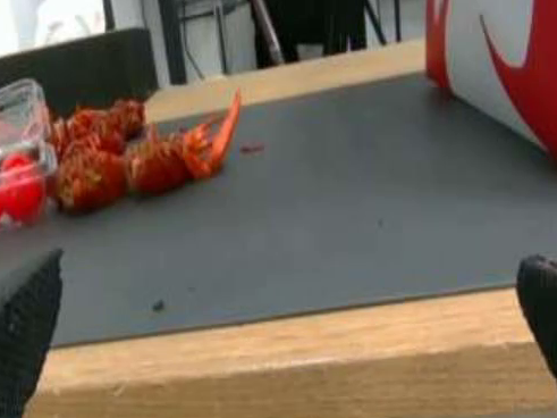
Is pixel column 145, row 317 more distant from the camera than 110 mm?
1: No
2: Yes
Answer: 2
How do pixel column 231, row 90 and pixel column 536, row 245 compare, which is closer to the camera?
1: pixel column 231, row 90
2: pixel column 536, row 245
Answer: 2
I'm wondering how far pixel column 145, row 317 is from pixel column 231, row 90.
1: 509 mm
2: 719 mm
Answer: 1
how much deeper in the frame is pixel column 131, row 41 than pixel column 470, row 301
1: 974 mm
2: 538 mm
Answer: 2
